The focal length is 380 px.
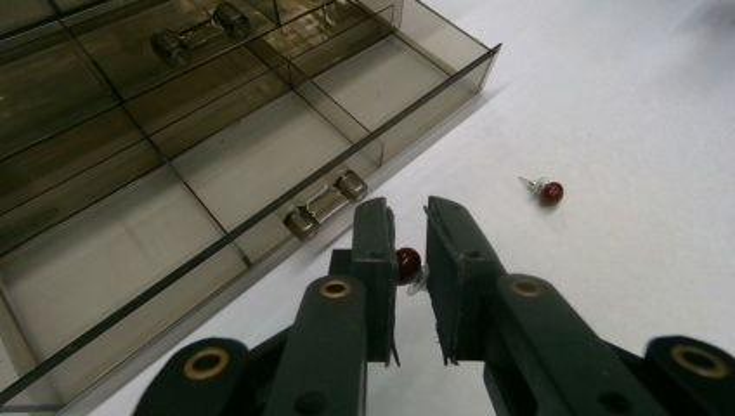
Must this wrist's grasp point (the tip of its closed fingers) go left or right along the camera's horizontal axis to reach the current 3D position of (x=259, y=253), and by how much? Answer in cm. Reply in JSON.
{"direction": "left", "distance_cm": 5.1}

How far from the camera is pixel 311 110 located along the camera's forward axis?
191mm

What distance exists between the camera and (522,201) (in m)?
0.170

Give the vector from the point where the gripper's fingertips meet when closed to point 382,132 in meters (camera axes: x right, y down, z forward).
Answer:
(-0.004, -0.037, 0.035)

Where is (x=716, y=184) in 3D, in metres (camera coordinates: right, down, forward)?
(0.169, -0.011, 0.180)

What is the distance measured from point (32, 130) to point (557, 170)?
0.210 meters

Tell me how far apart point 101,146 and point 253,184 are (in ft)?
0.193

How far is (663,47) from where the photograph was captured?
23.2cm

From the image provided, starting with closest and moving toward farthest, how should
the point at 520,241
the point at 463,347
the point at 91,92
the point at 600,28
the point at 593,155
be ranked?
the point at 463,347 → the point at 91,92 → the point at 520,241 → the point at 593,155 → the point at 600,28

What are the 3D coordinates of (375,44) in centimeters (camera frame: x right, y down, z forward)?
(0.4, -9.5, 21.8)

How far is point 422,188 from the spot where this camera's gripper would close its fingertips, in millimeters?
63

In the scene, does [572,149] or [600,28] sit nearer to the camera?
[572,149]

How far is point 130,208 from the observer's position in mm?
159

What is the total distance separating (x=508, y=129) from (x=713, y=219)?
0.326 feet

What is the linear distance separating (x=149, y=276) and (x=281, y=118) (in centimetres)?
9.3

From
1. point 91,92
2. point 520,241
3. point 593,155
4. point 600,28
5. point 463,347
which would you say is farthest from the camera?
point 600,28

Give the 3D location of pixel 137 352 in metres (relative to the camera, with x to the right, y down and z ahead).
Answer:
(-0.081, 0.051, 0.132)

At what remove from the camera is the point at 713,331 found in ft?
0.474

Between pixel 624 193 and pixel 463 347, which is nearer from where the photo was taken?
pixel 463 347

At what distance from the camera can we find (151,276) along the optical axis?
14.6 cm

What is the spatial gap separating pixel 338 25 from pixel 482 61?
0.074m

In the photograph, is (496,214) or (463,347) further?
(496,214)

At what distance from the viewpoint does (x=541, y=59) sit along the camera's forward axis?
22.1 cm

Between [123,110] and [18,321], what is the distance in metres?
0.085

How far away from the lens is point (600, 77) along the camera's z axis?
0.216 meters

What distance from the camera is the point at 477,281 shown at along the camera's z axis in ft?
0.235

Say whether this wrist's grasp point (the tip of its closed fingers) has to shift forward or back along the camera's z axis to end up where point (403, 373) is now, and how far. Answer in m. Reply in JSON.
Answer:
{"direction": "forward", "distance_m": 0.019}
